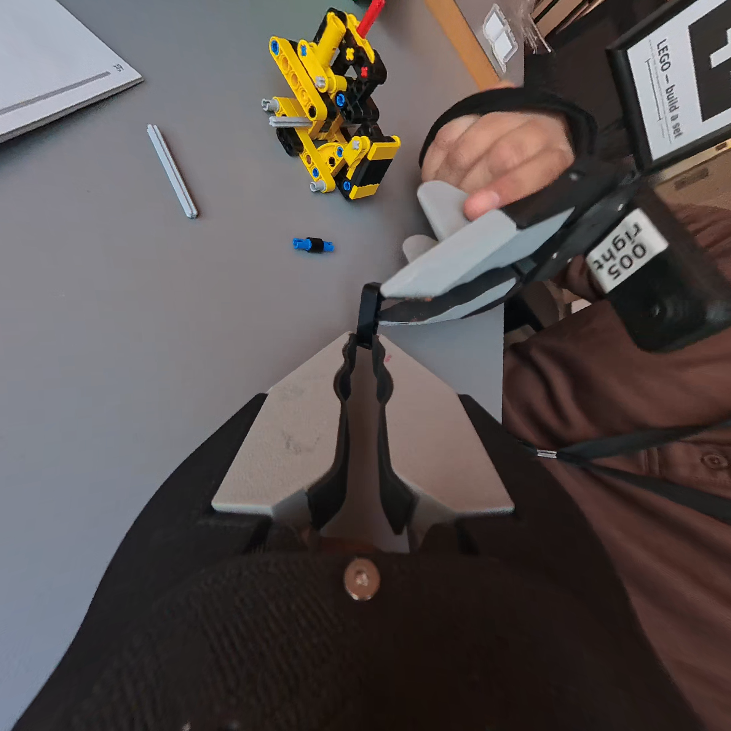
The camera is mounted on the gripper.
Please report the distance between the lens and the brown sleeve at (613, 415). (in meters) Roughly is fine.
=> 0.27
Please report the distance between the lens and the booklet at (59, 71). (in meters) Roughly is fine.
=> 0.11
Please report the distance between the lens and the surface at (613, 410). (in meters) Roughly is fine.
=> 0.28
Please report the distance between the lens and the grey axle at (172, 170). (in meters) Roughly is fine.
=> 0.13
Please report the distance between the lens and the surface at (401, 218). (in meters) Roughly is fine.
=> 0.23
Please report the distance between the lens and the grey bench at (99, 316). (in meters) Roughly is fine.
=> 0.10
